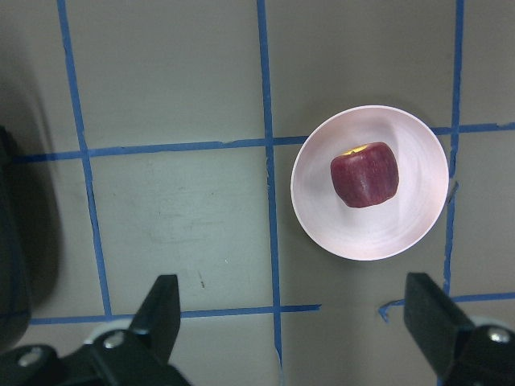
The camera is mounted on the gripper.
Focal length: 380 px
Give me the depth of the apple at (x=364, y=172). Give it in m.

0.411 m

need width of the bowl at (x=374, y=232)
Give it in m.

0.196 m

The apple at (x=364, y=172) width (m)?

0.072 m

Give me the depth of the bowl at (x=374, y=232). Give it in m.

0.505 m

